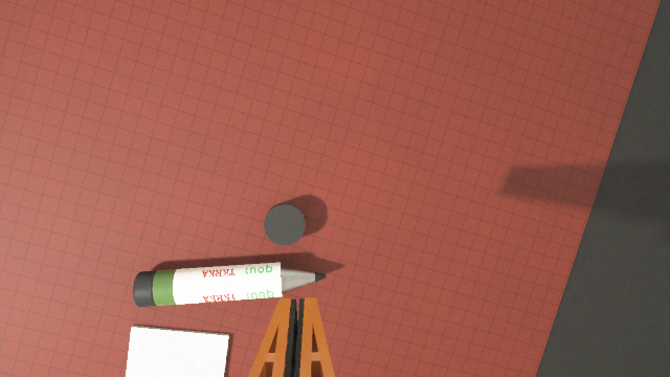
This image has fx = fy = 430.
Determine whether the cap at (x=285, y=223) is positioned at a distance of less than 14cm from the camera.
Nope
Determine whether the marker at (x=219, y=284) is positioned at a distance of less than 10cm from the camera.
Nope
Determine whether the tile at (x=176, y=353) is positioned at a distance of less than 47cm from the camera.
Yep
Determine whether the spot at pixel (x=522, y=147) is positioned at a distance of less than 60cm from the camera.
Yep
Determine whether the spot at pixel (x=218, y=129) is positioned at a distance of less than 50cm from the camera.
Yep
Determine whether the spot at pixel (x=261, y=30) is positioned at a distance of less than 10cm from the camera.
Nope
